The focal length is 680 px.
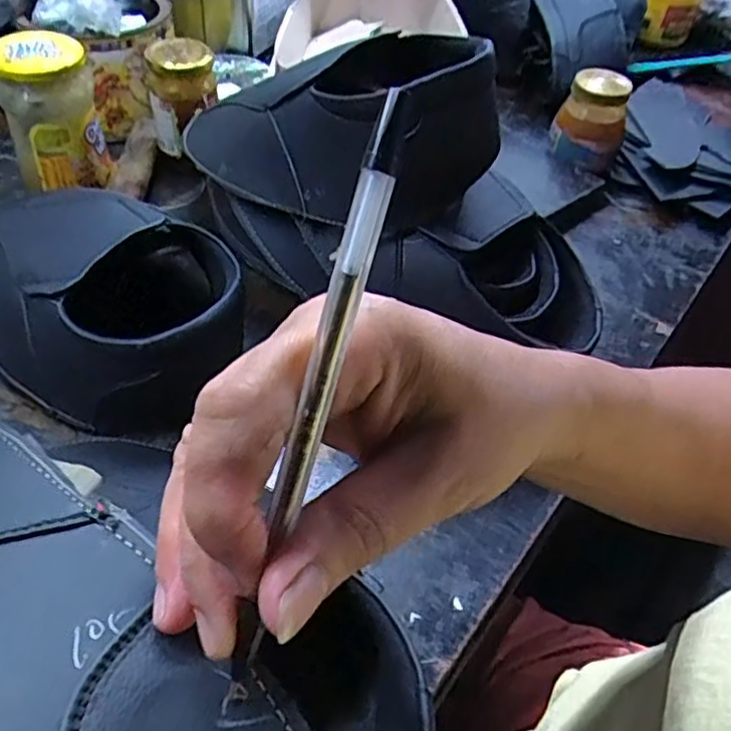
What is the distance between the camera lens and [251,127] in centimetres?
47.4

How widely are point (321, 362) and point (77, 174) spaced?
1.701ft

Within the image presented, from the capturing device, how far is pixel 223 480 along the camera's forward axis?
0.143 m

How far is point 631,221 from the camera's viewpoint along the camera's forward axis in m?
0.665

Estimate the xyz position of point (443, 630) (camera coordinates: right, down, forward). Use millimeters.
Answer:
(44, 148, 379)

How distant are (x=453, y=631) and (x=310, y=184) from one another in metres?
0.283

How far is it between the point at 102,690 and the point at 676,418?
0.221 metres

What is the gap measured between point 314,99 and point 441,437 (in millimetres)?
304

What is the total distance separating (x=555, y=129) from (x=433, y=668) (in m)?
0.543

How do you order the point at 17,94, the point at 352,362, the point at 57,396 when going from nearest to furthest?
the point at 352,362
the point at 57,396
the point at 17,94

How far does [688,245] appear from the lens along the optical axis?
63.9 centimetres

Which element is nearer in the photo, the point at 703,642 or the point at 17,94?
the point at 703,642

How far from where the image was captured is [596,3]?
76.1 centimetres

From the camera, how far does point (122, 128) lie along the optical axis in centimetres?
68.0

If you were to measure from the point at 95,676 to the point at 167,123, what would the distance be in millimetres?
552

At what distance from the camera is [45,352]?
0.431m

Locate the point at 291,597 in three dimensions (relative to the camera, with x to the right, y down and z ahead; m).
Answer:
(-0.016, 0.050, 0.146)

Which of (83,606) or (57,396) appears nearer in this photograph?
(83,606)

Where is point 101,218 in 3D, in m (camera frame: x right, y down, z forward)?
(-0.187, -0.104, 0.479)

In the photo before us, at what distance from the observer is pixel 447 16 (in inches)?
30.74

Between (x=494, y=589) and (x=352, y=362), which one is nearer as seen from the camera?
(x=352, y=362)

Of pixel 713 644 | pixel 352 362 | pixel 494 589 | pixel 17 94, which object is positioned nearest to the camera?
pixel 352 362

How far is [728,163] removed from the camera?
696mm
